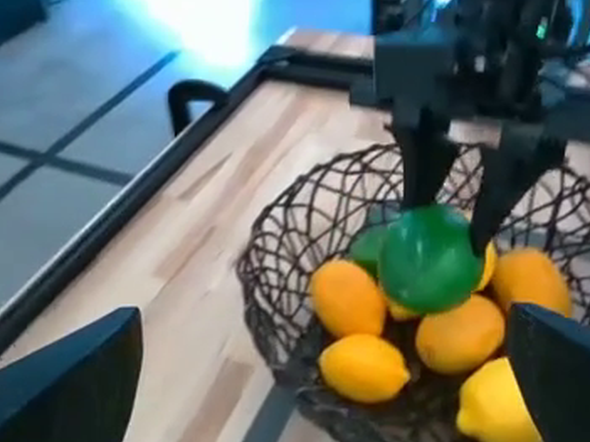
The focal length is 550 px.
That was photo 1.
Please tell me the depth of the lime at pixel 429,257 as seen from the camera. 34.5cm
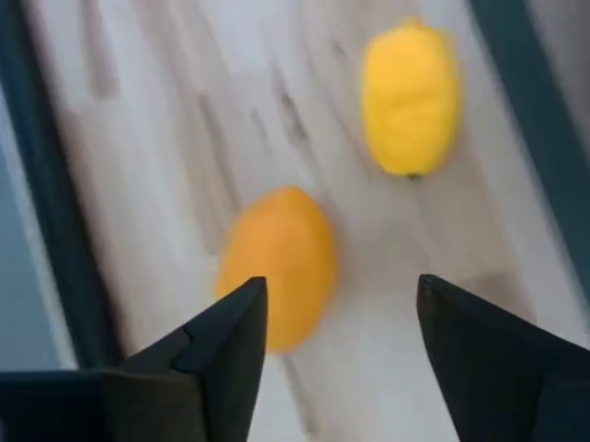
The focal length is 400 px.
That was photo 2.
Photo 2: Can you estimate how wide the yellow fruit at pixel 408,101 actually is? 4.2cm
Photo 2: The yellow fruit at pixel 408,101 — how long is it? 6.5cm
